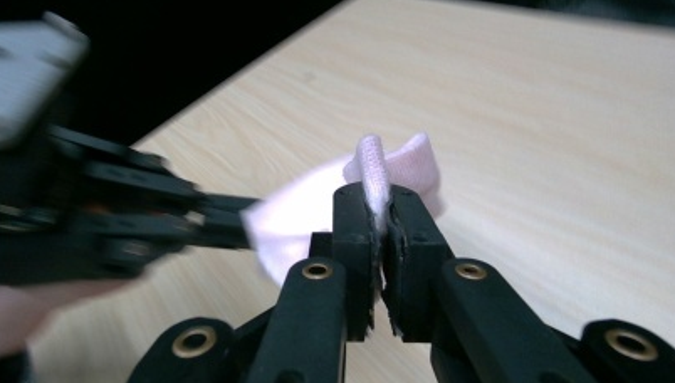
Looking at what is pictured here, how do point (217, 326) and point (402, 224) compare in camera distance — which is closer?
point (217, 326)

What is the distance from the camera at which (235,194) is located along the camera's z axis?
0.348 metres

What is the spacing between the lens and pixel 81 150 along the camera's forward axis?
17.2cm

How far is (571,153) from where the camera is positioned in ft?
0.903

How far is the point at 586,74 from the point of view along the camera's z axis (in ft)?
1.055

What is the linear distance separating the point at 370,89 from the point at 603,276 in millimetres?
270

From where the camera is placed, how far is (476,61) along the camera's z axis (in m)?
0.375

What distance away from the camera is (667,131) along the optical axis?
10.41 inches

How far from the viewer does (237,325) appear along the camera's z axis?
26.1cm

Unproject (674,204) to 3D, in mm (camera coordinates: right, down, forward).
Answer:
(216, 8, 231)

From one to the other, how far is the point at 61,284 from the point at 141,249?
31 millimetres

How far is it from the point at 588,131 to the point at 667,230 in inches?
3.71

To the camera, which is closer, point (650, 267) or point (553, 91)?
point (650, 267)

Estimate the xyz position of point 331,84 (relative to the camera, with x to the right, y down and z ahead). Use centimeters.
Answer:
(-0.7, -12.3, 42.0)

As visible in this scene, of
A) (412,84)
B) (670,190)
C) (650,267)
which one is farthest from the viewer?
(412,84)

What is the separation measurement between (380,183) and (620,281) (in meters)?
0.200

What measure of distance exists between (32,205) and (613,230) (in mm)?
312

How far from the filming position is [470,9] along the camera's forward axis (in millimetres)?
441

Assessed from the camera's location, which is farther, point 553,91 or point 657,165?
point 553,91

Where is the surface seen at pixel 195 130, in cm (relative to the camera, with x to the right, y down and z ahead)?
(-17.0, -7.4, 43.8)

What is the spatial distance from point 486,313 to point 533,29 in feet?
1.376

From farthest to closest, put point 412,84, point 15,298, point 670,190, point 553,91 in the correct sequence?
point 412,84 > point 553,91 > point 670,190 > point 15,298

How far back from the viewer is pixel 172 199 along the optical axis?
18.0 cm
